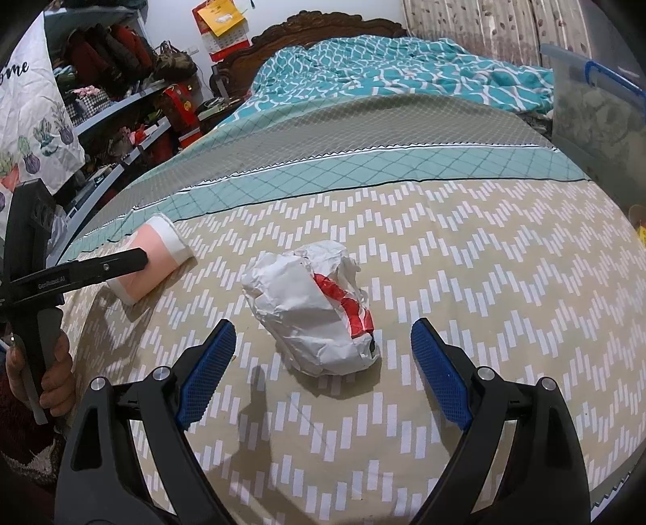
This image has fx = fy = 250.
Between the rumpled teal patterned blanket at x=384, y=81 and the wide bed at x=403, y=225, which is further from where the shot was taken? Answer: the rumpled teal patterned blanket
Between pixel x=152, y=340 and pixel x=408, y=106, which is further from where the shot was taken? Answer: pixel x=408, y=106
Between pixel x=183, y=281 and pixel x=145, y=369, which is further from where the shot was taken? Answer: pixel x=183, y=281
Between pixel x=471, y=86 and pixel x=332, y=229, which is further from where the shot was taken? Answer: pixel x=471, y=86
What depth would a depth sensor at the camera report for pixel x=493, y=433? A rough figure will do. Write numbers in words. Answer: four centimetres
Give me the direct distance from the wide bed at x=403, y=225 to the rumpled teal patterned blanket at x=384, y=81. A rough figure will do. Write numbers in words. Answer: fifty-nine centimetres
